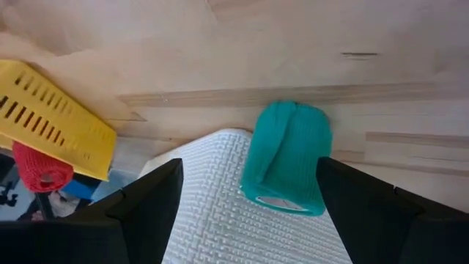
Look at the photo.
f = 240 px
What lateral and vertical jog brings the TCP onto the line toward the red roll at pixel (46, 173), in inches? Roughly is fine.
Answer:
left 7 in, down 2 in
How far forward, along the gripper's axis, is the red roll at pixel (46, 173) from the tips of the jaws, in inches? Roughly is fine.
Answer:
about 4 in
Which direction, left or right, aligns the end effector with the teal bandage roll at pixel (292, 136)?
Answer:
right
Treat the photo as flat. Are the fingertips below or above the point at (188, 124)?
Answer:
below
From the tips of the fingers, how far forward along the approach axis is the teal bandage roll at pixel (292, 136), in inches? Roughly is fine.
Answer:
about 1 in
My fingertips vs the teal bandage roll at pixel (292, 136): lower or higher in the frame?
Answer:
lower
